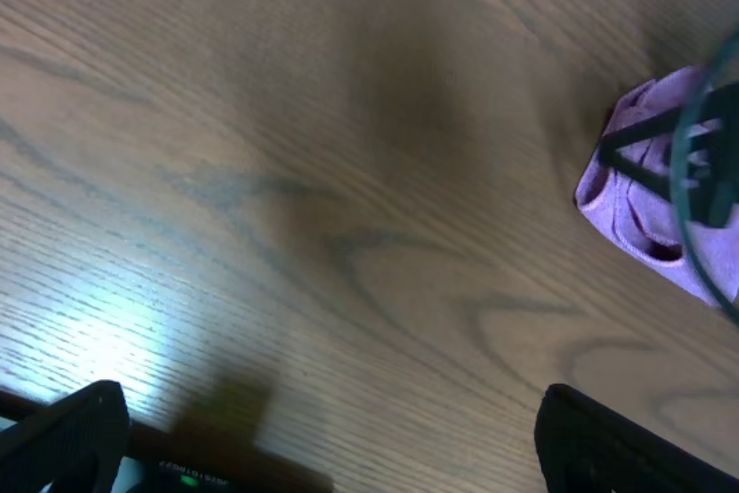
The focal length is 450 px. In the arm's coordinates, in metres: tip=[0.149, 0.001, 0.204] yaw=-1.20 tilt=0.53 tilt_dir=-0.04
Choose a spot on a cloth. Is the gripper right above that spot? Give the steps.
Cloth: at (630, 215)
Where the gripper would land: (251, 303)
Error right in the picture ≈ 0.283 m
Error up in the picture ≈ 0.066 m
Picture right, in the arm's axes = (cos(yaw), sin(yaw)) = (cos(-1.20), sin(-1.20)) = (0.362, -0.932)
Picture up, in the arm's axes = (-sin(yaw), cos(yaw)) = (0.932, 0.362)
Move = error right × picture right + error up × picture up = 0.283 × (0.362, -0.932) + 0.066 × (0.932, 0.362) = (0.164, -0.240) m
New position = tip + move = (0.149, 0.001) + (0.164, -0.240) = (0.313, -0.239) m
Length of the move = √(0.164² + (-0.240)²) = 0.291 m
Lined up (within 0.02 m)? 0.291 ≥ 0.02, so no
